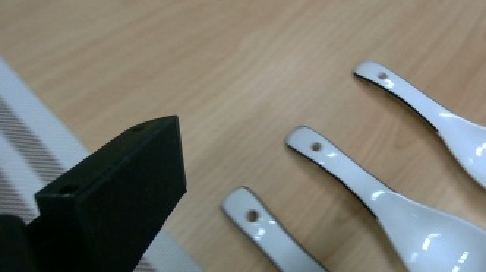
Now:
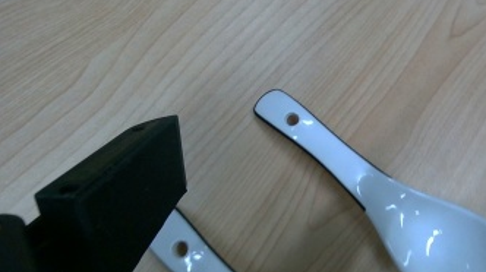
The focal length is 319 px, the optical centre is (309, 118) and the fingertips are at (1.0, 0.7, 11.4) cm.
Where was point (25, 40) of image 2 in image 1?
[200, 27]
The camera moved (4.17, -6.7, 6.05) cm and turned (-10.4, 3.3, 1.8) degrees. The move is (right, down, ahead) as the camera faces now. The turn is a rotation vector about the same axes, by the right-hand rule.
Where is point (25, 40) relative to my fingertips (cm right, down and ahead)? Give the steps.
Same point in image 1: (200, 27)
Lens distortion: small
Corrected for the turn = (200, 27) rotated by (10.4, -3.3, -1.8) degrees = (166, -39)
Disparity in x = 166 − 25 = 141 px
Pixels from centre = 166 − 309 = -143 px
Depth = (focal length × move right − pixels from centre × move ahead) / disparity = (319 × 4.17 − (-143) × 6.05) / 141 = (1330.23 − (-865.15)) / 141 = 2195.38 / 141 = 15.6 cm
Right of the camera = (x − centre x) × depth / focal length = (25 − 309) × 15.6 / 319 = -13.9 cm
Down from the camera = (y − centre y) × depth / focal length = (40 − 118) × 15.6 / 319 = -3.8 cm
Offset = (right, down, depth) − fingertips = (-13.9, -3.8, 15.6) − (1.0, 0.7, 11.4) = (-14.9, -4.5, 4.2) cm
Is that point where the fingertips would close? no
